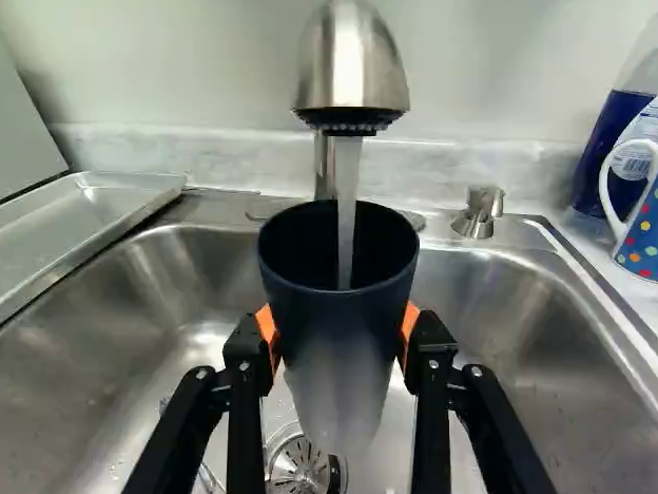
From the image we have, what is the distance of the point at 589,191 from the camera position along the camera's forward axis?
11.94 inches

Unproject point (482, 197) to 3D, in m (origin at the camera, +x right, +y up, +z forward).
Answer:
(0.189, 0.060, 0.307)

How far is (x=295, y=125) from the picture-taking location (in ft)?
1.348

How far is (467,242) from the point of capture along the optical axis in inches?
12.53

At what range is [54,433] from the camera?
254 mm

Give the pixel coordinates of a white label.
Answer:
[650,121]

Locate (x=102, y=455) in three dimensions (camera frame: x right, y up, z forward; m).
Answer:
(-0.273, -0.252, 0.292)

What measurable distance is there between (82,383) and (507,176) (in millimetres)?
616

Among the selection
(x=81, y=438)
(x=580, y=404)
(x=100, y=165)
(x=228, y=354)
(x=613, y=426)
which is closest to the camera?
(x=228, y=354)

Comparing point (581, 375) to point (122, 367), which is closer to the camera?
point (581, 375)

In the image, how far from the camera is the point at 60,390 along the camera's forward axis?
26.1cm

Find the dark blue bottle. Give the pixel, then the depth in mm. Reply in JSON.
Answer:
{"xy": [606, 151], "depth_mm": 278}

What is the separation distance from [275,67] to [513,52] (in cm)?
31.4

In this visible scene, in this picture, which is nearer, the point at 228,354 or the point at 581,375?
the point at 228,354

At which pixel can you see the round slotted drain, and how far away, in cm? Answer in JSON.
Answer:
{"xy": [295, 463], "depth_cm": 30.9}

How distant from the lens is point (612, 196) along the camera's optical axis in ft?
0.936

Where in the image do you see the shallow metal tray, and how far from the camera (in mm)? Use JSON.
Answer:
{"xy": [90, 221], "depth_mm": 369}

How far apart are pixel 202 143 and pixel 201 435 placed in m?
0.433

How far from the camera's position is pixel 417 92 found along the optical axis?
1.174 feet

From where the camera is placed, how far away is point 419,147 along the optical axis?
37.6 centimetres

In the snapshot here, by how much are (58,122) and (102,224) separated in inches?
11.63

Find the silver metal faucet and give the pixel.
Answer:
(353, 60)
